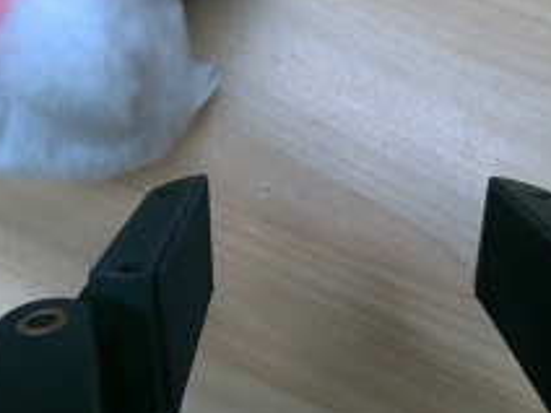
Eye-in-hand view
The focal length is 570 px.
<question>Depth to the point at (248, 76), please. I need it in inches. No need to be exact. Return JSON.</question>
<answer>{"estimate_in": 5}</answer>
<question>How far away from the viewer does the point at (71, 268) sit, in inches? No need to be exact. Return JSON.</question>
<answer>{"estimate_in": 5}</answer>
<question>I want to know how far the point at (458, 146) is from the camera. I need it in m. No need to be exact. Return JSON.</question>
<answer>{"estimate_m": 0.13}</answer>
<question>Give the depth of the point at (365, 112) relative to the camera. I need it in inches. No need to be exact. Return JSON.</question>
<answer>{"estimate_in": 5}</answer>
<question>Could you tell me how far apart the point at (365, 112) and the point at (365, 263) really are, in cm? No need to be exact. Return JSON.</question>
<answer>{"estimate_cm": 4}</answer>
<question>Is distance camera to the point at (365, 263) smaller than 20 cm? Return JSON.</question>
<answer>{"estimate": true}</answer>
